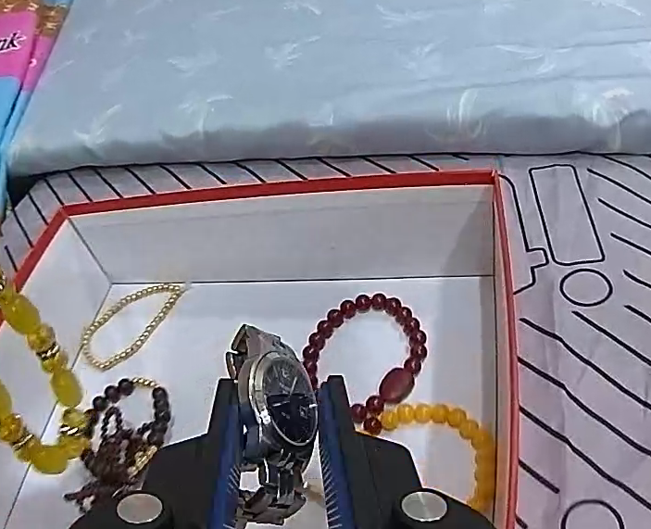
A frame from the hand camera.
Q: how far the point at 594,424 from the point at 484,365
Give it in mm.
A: 57 millimeters
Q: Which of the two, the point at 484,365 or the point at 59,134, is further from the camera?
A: the point at 59,134
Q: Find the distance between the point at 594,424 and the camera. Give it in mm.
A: 211 millimeters
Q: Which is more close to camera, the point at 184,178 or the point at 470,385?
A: the point at 470,385
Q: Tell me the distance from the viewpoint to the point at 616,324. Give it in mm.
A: 240 millimeters
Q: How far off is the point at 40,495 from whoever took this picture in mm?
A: 239 millimeters
